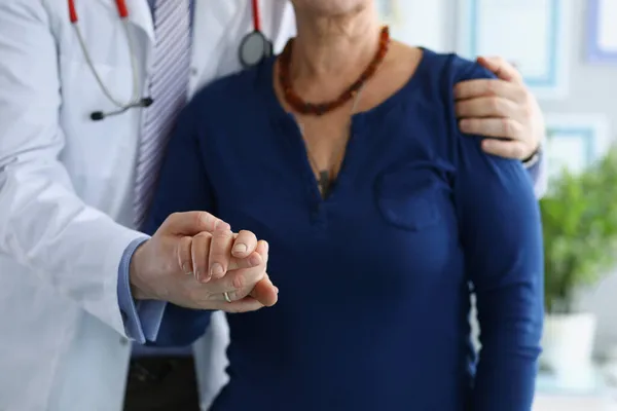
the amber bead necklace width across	0.15 meters
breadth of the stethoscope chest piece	0.04 meters
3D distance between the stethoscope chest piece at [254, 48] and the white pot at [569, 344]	0.95 meters
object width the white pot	0.12 meters
